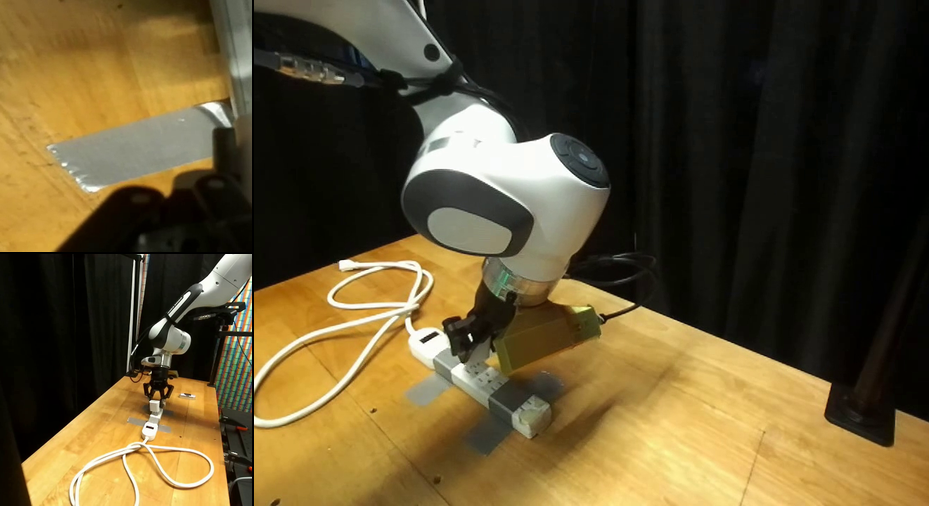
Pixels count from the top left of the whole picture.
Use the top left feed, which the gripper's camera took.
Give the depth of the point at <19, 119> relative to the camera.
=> Roughly 22.5cm
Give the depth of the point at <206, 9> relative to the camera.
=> Roughly 18.3cm
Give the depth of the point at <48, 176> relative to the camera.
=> Roughly 26.1cm
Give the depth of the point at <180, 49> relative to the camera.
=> Roughly 19.8cm
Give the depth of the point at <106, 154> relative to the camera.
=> Roughly 25.1cm
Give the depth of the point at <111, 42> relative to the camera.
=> Roughly 19.3cm
